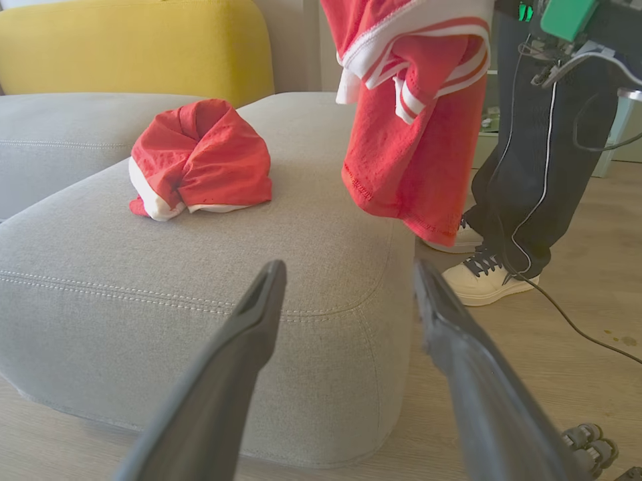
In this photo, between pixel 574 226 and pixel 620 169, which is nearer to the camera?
pixel 574 226

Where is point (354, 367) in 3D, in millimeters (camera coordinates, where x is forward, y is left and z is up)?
(322, -32, -125)

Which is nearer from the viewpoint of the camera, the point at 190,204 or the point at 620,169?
the point at 190,204

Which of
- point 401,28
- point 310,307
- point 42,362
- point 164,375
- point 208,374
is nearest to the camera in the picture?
point 208,374

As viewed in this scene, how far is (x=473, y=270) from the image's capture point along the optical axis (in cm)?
79.3

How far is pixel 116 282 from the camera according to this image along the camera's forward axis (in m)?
0.357

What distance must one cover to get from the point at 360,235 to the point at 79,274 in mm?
304

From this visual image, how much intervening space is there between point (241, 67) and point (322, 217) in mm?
993

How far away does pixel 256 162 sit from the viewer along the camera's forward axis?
0.424 m

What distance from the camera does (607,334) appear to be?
680 millimetres

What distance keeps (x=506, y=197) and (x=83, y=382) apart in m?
0.783

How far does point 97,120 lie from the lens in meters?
0.879

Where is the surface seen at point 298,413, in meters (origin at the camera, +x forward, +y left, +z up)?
(0.342, 0.023, -0.177)

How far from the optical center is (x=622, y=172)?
1.481m

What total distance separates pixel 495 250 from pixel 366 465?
1.834 ft

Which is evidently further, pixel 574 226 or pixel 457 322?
pixel 574 226

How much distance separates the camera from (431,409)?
57.6cm

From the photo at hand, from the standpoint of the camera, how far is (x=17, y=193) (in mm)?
887

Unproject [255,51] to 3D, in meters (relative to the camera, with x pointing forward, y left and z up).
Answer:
(1.199, 0.240, 0.688)

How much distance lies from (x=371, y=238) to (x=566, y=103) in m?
0.428

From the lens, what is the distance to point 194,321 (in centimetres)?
33.2

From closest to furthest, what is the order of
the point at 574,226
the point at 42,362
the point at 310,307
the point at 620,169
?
the point at 310,307 < the point at 42,362 < the point at 574,226 < the point at 620,169

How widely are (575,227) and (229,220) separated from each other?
1.198 m
